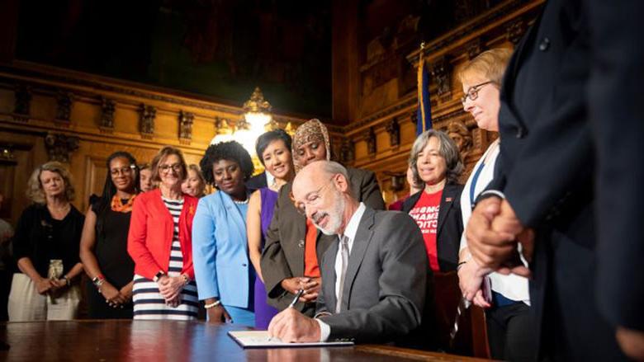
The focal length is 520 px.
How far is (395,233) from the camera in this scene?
1987 millimetres

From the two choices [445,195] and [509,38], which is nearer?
[445,195]

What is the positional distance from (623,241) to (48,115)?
27.9 feet

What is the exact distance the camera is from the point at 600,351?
853mm

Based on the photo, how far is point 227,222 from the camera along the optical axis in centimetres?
343

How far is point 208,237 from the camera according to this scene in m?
3.41

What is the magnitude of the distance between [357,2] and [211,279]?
29.1ft

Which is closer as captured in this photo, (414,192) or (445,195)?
(445,195)

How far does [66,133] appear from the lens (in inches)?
307

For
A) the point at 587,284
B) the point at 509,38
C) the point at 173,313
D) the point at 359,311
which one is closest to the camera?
the point at 587,284

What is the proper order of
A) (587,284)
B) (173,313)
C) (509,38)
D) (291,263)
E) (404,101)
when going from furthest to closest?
(404,101)
(509,38)
(173,313)
(291,263)
(587,284)

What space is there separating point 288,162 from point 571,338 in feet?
8.73

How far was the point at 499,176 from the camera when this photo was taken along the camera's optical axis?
114cm

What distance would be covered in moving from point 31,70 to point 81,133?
44.4 inches

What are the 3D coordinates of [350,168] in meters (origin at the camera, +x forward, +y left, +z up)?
(3.06, -0.17, 0.07)

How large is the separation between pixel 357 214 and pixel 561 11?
1337 millimetres

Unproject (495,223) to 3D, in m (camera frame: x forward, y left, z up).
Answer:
(1.01, -0.34, -0.08)

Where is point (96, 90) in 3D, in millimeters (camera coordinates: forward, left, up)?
(8148, 3526, 1418)

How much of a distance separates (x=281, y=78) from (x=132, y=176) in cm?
645

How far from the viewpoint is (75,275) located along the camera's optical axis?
429cm

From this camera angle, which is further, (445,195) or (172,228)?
(172,228)

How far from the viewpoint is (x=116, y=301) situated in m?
3.88

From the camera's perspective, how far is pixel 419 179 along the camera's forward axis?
141 inches
